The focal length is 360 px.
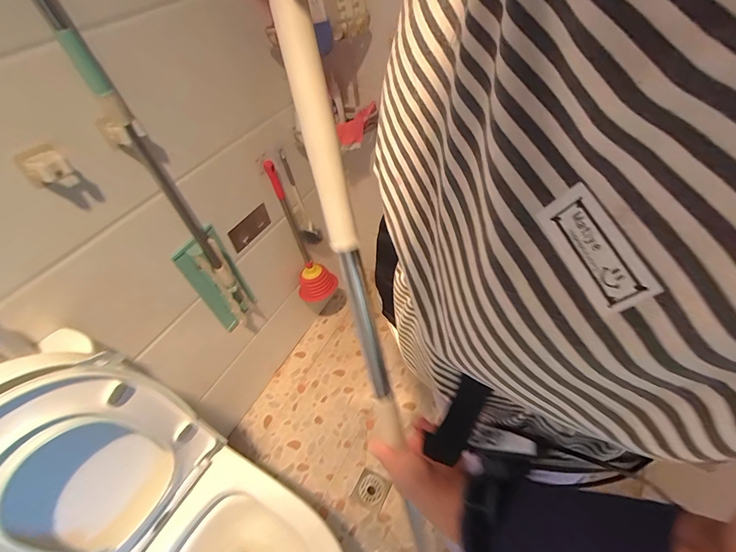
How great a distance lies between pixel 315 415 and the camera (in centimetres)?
131.7

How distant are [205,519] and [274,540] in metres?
0.167

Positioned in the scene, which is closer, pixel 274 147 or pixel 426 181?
pixel 426 181

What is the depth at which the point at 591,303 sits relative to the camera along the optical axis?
5.50 inches

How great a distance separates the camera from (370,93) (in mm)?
1098

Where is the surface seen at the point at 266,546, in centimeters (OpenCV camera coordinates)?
(-23.5, 62.9, 83.6)

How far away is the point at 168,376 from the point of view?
0.981 meters

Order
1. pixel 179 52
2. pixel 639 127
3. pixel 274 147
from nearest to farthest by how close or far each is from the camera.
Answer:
pixel 639 127 < pixel 179 52 < pixel 274 147

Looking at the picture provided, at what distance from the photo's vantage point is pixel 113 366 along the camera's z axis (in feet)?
1.938

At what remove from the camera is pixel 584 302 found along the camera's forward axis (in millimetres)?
142

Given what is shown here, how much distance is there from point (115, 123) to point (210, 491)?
30.86 inches

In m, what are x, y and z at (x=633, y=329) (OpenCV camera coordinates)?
(0.095, 0.019, 0.128)

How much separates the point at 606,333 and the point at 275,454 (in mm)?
1314

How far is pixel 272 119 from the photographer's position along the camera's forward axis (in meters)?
1.035

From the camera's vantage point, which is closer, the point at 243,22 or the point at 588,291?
the point at 588,291

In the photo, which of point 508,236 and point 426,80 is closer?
point 508,236

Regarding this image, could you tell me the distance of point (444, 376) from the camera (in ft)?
1.156

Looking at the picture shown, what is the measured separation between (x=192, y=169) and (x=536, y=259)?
886mm

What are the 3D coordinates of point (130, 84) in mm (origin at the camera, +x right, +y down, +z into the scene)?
(-417, -336, 631)

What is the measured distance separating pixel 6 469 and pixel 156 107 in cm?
64.3

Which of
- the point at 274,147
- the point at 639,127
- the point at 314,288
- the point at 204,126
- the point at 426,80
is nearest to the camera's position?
the point at 639,127

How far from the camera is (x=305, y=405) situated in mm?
1350

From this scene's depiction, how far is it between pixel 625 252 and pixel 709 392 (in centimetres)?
5.5
